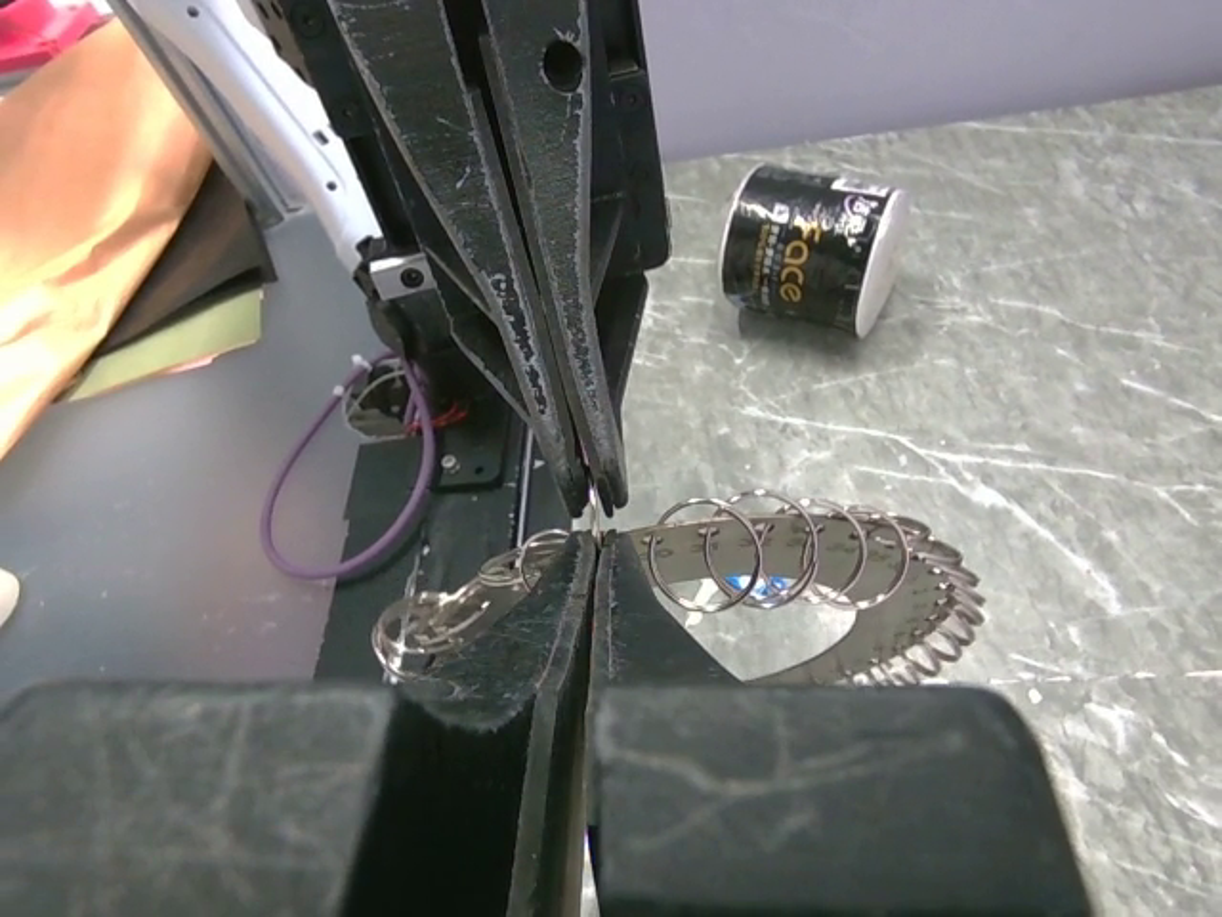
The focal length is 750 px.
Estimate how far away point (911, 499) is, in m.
0.464
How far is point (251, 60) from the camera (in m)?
0.409
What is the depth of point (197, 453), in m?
0.589
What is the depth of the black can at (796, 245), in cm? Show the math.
Physical span ~ 11.7 cm
Edge pixels: (726, 231), (896, 267)
Apparent span = sqrt((896 - 726)**2 + (267 - 231)**2) = 174 px
Depth = focal length * physical span / apparent span = 750 * 11.7 / 174 = 50.4 cm
